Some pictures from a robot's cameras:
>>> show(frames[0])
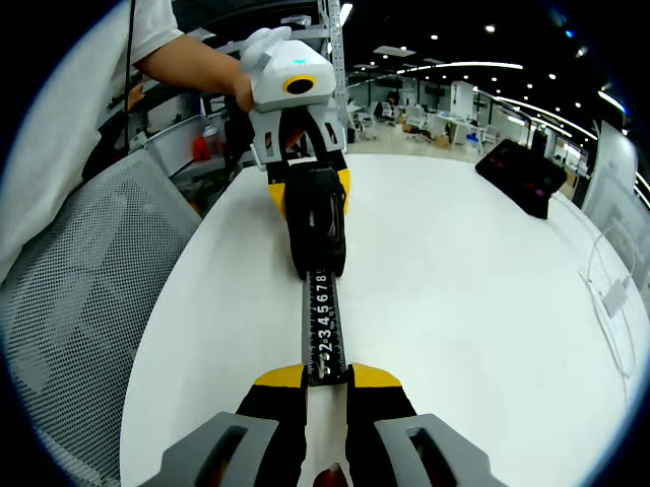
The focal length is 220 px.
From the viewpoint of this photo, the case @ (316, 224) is 15.9 cm away.
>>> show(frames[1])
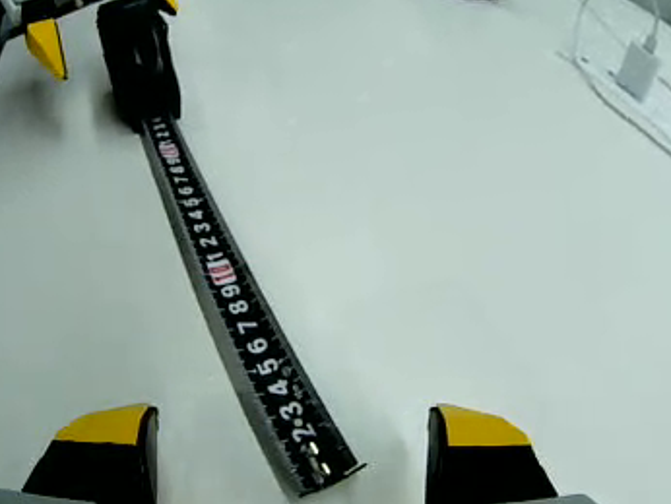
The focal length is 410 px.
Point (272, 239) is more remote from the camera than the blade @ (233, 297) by 2.9 cm.
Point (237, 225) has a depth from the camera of 20.8 cm.
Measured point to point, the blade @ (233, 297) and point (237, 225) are 4.7 cm apart.
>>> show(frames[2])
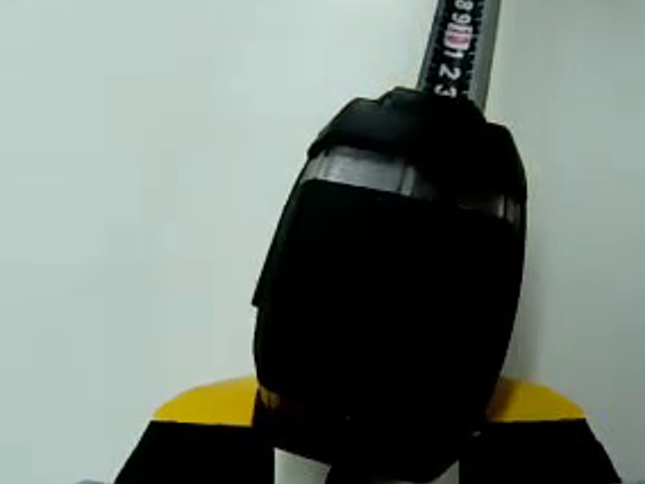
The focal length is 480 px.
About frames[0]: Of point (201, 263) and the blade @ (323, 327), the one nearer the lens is the blade @ (323, 327).
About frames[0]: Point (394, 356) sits 13.1 cm from the camera.
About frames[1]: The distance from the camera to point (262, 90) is 27.9 cm.
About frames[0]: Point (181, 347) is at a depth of 13.5 cm.
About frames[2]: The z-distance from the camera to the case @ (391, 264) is 6.9 cm.
